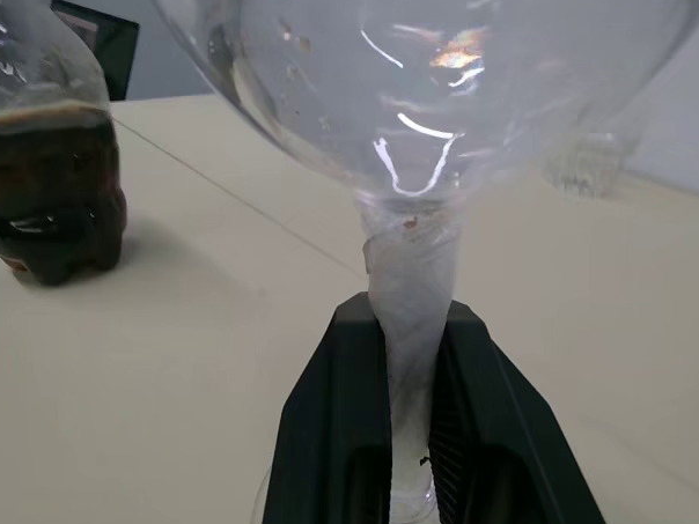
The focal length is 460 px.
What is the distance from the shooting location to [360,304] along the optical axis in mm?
78

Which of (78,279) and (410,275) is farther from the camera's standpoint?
(78,279)

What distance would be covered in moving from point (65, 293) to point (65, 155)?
6.7cm

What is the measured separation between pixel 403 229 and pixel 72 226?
202 millimetres

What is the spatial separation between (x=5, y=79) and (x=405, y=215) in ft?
0.609

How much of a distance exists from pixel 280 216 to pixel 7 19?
0.178 m

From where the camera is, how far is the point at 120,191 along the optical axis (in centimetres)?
23.8

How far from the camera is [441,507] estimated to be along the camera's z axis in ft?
0.237

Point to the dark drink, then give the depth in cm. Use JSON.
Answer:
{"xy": [49, 187], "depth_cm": 20.2}

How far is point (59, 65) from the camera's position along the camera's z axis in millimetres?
184

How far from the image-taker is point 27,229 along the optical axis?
0.676 feet

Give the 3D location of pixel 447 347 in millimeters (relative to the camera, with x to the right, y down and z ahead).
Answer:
(15, 13, 71)

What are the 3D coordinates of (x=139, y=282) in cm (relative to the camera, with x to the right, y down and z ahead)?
(-10.8, 1.1, 23.4)

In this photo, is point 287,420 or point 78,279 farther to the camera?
point 78,279

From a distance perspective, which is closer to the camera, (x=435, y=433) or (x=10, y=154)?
(x=435, y=433)

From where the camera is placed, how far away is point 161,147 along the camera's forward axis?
40.2cm

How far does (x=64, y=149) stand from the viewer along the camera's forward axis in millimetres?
198

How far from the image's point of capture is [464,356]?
2.67 inches
